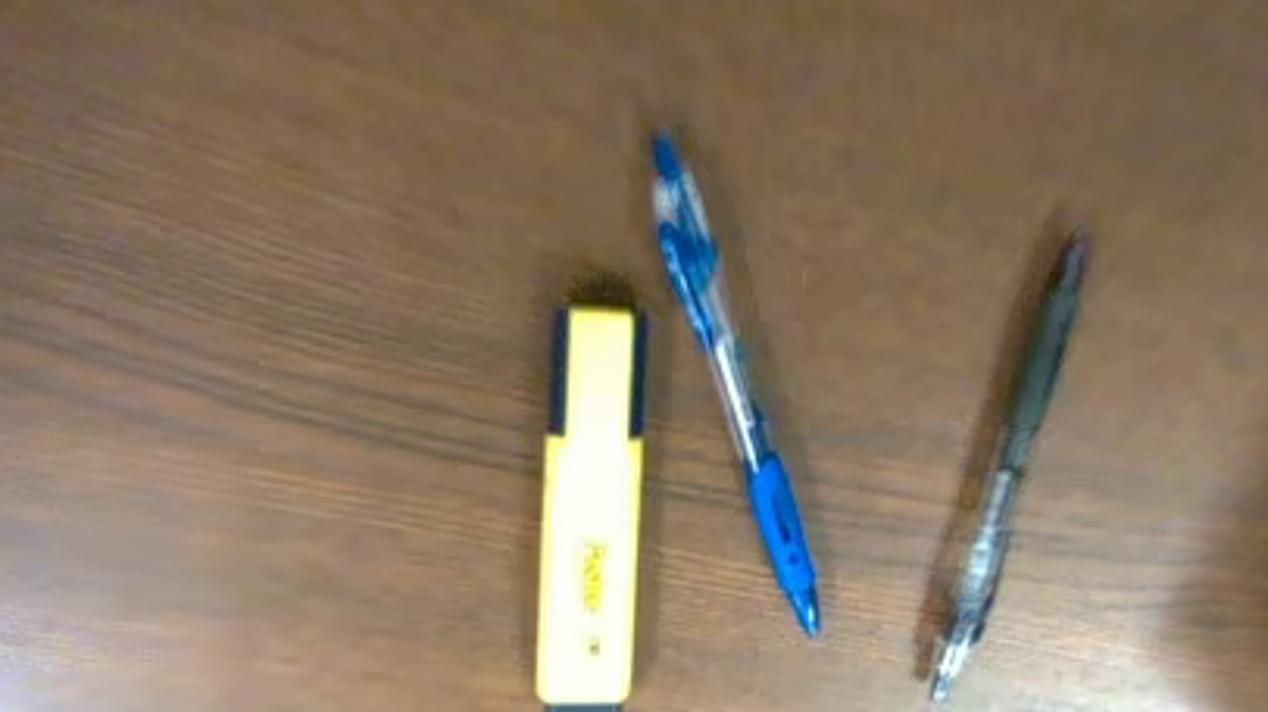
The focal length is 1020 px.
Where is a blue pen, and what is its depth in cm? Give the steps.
Pixel: (679, 204)
Opposite edges: (652, 140), (816, 632)
Apparent size = sqrt((816 - 652)^2 + (632 - 140)^2) = 519 px
Real size ≈ 14.5 cm
Distance = focal length * real size / apparent size = 1020 * 14.5 / 519 = 28.5 cm
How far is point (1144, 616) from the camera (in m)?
0.328
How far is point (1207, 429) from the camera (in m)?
0.316
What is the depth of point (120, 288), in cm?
24.8
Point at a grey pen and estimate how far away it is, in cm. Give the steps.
Pixel: (1041, 370)
Opposite edges: (944, 697), (1077, 235)
Apparent size = sqrt((1077 - 944)^2 + (697 - 235)^2) = 481 px
Real size ≈ 14.4 cm
Distance = focal length * real size / apparent size = 1020 * 14.4 / 481 = 30.5 cm
